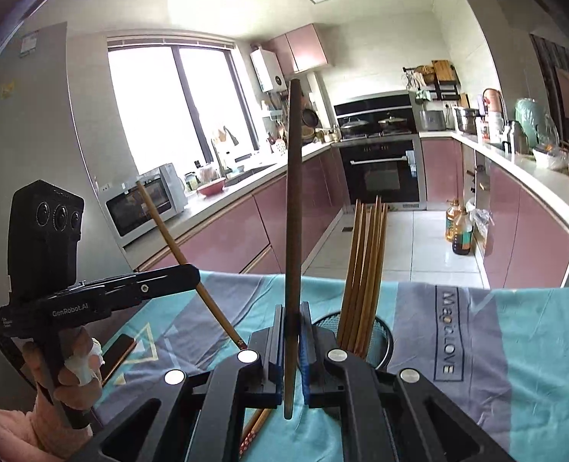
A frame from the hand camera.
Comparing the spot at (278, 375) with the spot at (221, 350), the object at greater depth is the spot at (221, 350).
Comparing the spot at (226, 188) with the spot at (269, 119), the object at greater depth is the spot at (269, 119).
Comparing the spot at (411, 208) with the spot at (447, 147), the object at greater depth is the spot at (411, 208).
